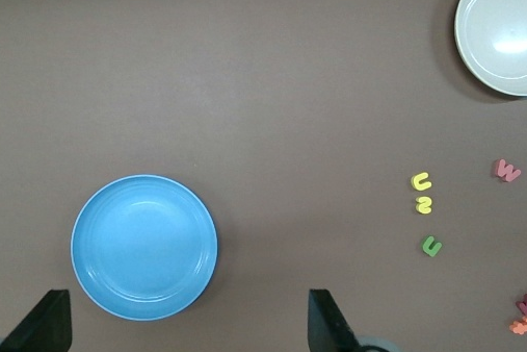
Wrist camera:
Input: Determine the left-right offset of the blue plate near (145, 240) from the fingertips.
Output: 3.5 inches to the left.
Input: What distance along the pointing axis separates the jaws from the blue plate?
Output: 15.4 inches.
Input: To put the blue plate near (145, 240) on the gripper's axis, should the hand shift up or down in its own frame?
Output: Down.
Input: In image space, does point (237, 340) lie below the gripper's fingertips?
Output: Yes.
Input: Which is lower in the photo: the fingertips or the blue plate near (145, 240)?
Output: The fingertips.
